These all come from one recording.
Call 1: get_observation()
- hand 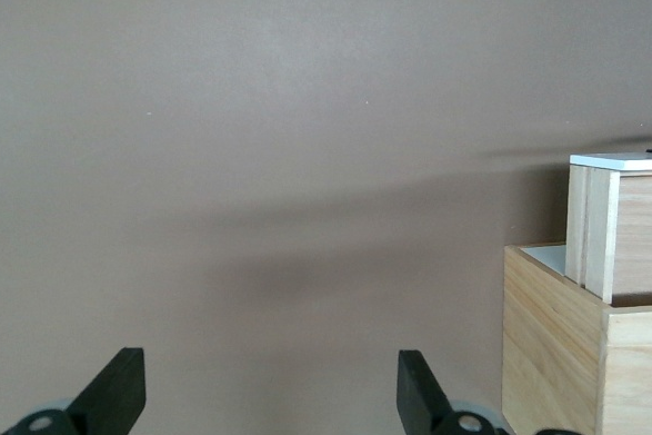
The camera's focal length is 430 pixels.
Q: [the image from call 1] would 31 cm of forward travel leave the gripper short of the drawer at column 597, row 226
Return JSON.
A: {"value": false}
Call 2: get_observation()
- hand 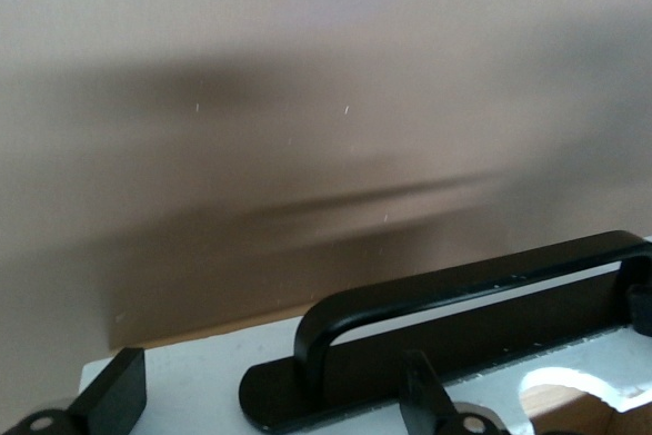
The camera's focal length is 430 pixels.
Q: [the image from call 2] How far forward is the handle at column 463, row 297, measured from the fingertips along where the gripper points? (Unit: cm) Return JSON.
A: {"value_cm": 0.7}
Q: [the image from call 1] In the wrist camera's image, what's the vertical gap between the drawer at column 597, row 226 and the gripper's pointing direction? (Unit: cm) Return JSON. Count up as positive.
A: {"up_cm": 1.2}
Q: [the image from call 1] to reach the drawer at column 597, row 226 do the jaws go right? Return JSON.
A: {"value": true}
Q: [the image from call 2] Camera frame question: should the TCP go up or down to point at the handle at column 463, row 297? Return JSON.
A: {"value": "up"}
